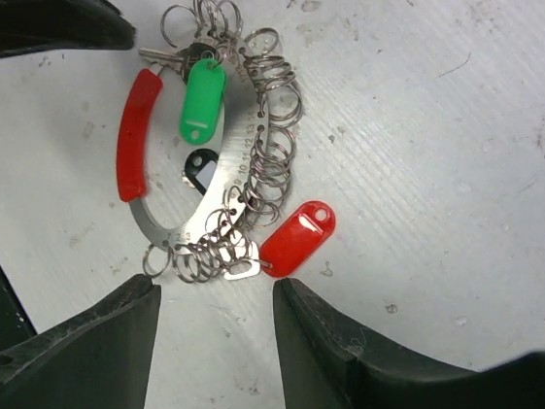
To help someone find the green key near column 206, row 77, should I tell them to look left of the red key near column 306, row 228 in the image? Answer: yes
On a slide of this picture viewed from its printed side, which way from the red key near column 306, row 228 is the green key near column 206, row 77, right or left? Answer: left
